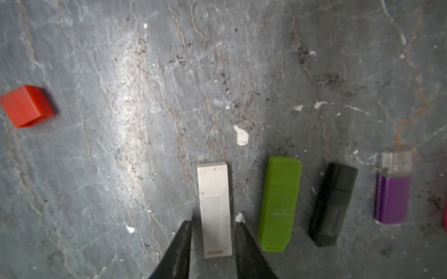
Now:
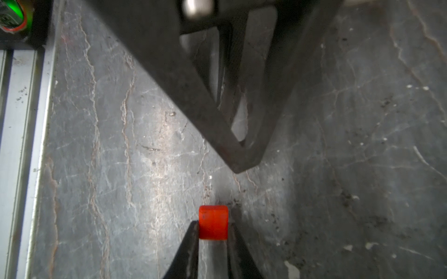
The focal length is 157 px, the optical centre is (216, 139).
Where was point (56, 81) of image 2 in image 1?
out of view
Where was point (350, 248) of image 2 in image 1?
[300, 108]
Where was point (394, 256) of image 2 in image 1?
[338, 114]
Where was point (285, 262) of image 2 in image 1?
[234, 126]
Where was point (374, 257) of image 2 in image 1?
[320, 116]
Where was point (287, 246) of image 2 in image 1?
[237, 109]
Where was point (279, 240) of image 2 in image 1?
[228, 103]
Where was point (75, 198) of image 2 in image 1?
out of view
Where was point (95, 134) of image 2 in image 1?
out of view
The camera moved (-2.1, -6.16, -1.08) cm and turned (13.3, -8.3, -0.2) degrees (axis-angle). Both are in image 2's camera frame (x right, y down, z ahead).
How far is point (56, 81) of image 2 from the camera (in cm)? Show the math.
In image 1: out of view, so can't triangulate
Estimated depth ≈ 13.0 cm
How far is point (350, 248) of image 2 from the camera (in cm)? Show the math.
In image 1: (300, 108)
Lens distortion: small, but non-square pixels can throw off triangulation
Estimated depth ≈ 10.1 cm
